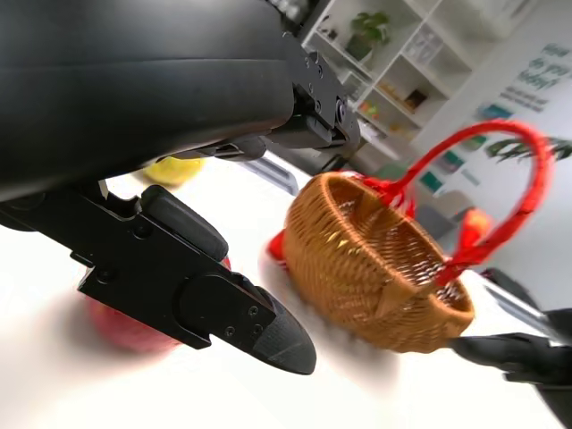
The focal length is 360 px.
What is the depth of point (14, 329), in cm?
16.4
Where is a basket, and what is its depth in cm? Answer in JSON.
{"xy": [362, 261], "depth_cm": 25.2}
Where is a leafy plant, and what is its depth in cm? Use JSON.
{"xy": [368, 26], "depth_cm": 345.3}
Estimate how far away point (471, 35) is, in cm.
360.3
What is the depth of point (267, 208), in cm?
42.0
